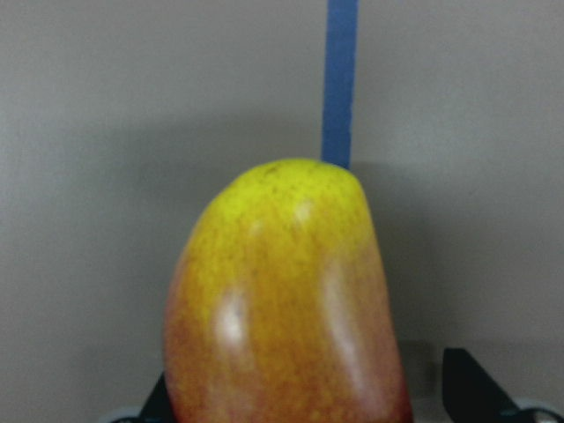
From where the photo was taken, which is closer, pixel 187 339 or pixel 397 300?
pixel 187 339

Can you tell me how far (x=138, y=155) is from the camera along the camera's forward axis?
13.5 centimetres

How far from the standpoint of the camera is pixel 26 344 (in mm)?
142

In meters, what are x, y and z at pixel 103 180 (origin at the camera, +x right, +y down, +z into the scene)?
(-0.060, -0.011, 0.136)

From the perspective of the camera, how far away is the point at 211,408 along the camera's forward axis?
9.4 cm

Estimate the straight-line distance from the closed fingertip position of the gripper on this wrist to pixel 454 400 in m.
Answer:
0.05

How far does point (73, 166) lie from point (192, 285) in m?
0.07

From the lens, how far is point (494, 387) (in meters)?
0.12

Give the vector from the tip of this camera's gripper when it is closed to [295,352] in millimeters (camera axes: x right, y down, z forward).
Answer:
(-10, -26, -69)

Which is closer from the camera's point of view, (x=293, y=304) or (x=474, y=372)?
(x=293, y=304)

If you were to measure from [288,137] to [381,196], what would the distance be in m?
0.04

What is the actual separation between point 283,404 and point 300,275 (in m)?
0.03

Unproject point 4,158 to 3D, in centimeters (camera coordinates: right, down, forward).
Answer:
(-9.3, -1.8, 13.5)

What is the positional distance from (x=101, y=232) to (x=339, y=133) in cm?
8.6

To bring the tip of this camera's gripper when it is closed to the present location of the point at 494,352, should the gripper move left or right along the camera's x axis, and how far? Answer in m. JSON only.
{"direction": "right", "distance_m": 0.060}

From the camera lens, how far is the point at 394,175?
0.14 metres

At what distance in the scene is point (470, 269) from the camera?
13.8 cm

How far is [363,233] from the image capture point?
0.10 metres

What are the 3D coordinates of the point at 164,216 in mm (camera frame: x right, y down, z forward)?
(-40, 1, 137)

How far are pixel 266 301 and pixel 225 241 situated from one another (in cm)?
1.7

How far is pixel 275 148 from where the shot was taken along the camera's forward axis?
13.5 cm

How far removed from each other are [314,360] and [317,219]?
0.03 m

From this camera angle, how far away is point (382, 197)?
136 mm

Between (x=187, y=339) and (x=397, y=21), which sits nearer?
(x=187, y=339)
